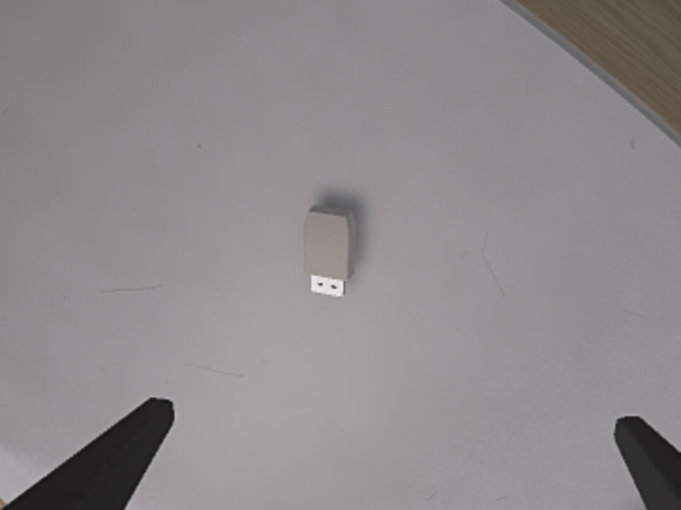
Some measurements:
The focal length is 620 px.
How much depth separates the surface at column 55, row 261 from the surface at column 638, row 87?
20.7 in
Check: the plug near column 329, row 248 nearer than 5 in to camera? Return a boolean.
false
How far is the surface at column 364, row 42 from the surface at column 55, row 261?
8.4 in
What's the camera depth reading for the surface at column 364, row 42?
8.7 in
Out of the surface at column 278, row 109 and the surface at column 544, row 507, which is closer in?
the surface at column 278, row 109
